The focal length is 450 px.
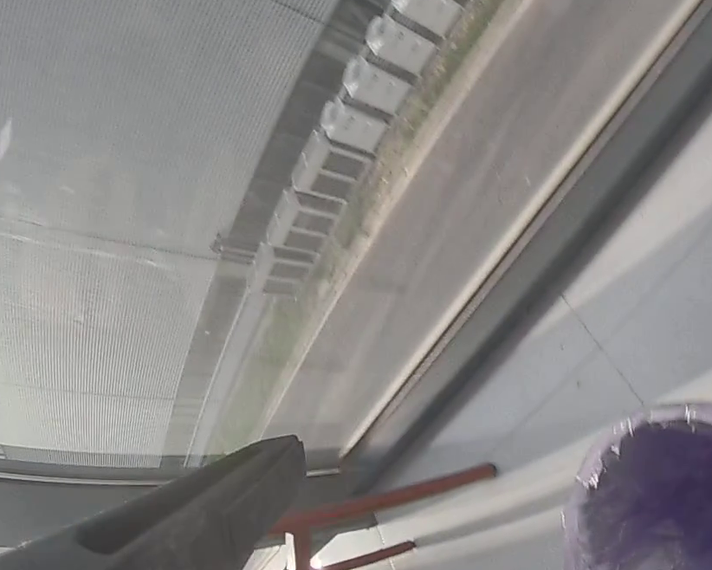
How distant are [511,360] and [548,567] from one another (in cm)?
37.5

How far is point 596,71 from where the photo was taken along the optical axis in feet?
1.661

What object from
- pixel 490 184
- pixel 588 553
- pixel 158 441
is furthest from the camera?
pixel 158 441

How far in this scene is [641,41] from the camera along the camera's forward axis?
478mm

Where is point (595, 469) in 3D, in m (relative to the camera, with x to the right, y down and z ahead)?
(0.220, 0.189, 0.386)

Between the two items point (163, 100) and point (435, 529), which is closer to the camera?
point (163, 100)

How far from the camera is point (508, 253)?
2.423 feet

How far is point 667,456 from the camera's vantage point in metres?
0.382

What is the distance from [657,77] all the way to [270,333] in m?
0.711

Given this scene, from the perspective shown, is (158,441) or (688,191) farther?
(158,441)

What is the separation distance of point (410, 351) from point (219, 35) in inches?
25.19

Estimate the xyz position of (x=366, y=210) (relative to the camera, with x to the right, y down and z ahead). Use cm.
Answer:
(1.2, -9.8, 60.2)

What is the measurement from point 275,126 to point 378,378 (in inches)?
22.56

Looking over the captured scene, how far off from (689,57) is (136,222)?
0.759 m

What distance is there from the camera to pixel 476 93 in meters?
0.504

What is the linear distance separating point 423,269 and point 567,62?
38.1 centimetres

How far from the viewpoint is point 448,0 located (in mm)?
413

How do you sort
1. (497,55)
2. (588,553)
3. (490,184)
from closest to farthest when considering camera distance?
1. (588,553)
2. (497,55)
3. (490,184)

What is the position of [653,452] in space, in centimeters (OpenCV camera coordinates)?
(28.8, 18.4, 38.2)

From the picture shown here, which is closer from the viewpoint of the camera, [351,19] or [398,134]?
[351,19]

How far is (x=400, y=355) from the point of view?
0.881 m

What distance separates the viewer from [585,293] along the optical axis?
0.657 metres

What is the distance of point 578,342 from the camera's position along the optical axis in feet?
2.174
